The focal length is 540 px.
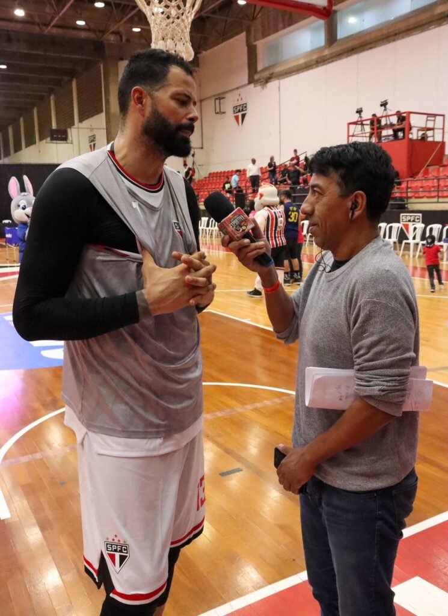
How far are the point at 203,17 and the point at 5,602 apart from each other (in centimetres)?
2426

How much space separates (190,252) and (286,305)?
0.34 metres

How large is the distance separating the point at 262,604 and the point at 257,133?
69.8 ft

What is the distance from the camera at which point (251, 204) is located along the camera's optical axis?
592 inches

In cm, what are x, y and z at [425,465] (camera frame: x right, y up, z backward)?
(121, -95, -324)

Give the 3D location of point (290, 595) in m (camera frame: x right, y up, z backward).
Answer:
(0.27, -1.16, -2.17)

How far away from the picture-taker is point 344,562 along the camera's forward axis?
135cm

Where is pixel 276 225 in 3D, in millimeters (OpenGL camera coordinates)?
(812, 1260, -8258)

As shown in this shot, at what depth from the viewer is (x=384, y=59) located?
16.2 meters

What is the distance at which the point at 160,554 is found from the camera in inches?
59.5

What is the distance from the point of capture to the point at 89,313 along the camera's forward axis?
1.32 meters

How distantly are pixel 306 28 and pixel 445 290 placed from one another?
45.1 feet

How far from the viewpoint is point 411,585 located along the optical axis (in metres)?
2.20

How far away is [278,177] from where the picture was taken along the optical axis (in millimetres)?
18875

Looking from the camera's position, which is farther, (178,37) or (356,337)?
(178,37)

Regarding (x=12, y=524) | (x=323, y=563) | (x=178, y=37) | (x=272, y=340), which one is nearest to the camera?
(x=323, y=563)

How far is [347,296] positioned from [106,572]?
40.1 inches

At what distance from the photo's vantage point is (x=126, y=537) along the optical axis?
4.82ft

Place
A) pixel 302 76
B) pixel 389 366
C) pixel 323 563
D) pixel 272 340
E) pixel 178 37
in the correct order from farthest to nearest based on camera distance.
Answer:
1. pixel 302 76
2. pixel 178 37
3. pixel 272 340
4. pixel 323 563
5. pixel 389 366

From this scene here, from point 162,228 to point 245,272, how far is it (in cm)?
999

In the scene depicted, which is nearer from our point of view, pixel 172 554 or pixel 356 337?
pixel 356 337

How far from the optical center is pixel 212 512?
9.21ft

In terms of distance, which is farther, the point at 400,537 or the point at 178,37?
the point at 178,37
